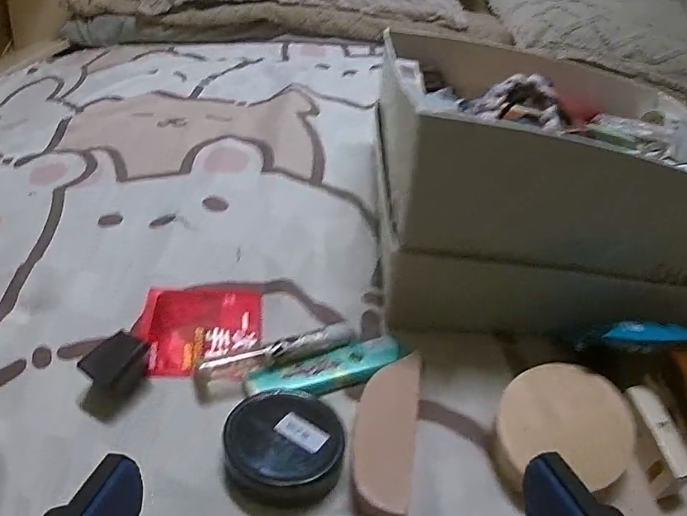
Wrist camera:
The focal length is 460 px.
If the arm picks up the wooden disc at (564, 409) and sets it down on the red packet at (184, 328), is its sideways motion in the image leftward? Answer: Yes.
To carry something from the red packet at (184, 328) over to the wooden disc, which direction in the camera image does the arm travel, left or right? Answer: Right.
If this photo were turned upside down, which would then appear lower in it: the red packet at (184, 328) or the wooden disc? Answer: The red packet.
